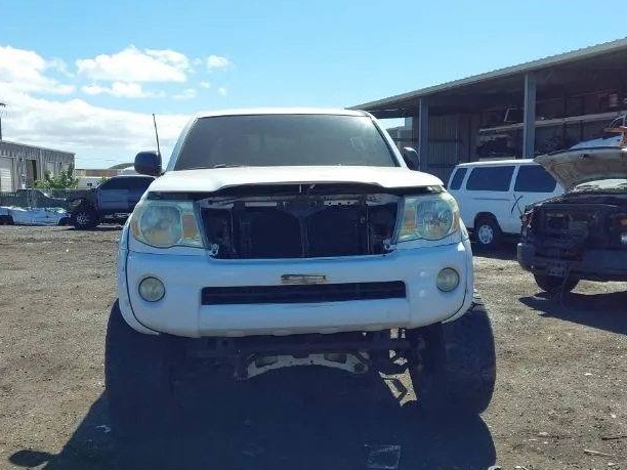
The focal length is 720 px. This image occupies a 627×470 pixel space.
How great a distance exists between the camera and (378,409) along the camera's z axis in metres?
4.58

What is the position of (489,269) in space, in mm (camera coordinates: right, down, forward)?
(2886, 573, 11719)

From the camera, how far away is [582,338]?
6538 millimetres

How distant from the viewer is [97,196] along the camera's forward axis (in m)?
25.0

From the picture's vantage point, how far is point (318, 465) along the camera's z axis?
3.71 metres

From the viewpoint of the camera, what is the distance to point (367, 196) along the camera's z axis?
11.8 feet

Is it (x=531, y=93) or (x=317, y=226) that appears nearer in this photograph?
(x=317, y=226)

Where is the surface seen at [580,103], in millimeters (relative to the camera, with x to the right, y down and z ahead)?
(9163, -4497, 24630)

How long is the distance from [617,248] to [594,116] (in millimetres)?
12802

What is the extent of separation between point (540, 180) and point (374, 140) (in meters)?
9.34

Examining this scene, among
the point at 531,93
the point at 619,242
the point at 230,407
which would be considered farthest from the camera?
the point at 531,93

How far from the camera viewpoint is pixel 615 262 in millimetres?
7666

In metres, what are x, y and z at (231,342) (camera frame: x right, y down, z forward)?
(-0.41, 0.54, 3.56)

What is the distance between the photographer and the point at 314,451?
3908 mm

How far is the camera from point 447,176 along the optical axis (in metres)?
29.6

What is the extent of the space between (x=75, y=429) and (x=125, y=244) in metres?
1.36

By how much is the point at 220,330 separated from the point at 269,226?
61 centimetres

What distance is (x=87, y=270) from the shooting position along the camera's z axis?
12.1m

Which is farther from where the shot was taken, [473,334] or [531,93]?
[531,93]

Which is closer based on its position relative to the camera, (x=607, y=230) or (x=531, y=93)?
(x=607, y=230)

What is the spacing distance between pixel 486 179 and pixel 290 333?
11817mm

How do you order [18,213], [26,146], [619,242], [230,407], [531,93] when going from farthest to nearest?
[26,146]
[18,213]
[531,93]
[619,242]
[230,407]

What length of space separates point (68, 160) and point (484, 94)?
45.4 meters
